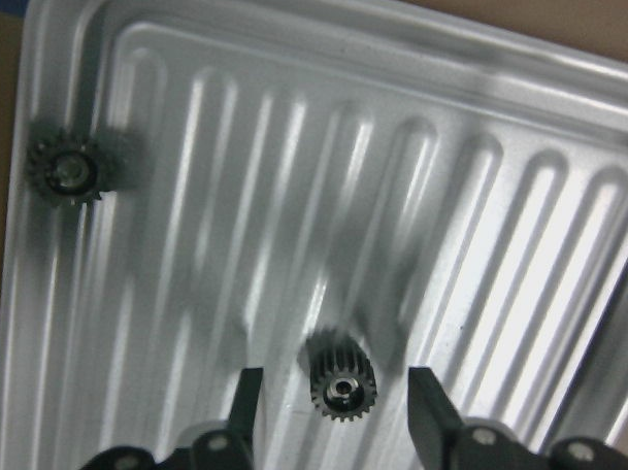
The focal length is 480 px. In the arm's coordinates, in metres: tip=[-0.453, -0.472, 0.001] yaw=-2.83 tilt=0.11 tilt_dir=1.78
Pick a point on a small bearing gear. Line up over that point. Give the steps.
Small bearing gear: pixel (338, 384)
Going straight down, the gripper lands at: (335, 395)
Error right in the picture ≈ 0.002 m
Error up in the picture ≈ 0.005 m
Picture right, in the arm's axes = (cos(yaw), sin(yaw)) = (cos(-2.83), sin(-2.83)) = (-0.952, -0.307)
Picture up, in the arm's axes = (-sin(yaw), cos(yaw)) = (0.307, -0.952)
Move = error right × picture right + error up × picture up = 0.002 × (-0.952, -0.307) + 0.005 × (0.307, -0.952) = (0.000, -0.005) m
Goal = tip + move = (-0.453, -0.472) + (0.000, -0.005) = (-0.453, -0.477) m
Distance to move = √(0.000² + (-0.005)²) = 0.005 m
Lined up before moving (within 0.02 m)? 0.005 < 0.02, so yes
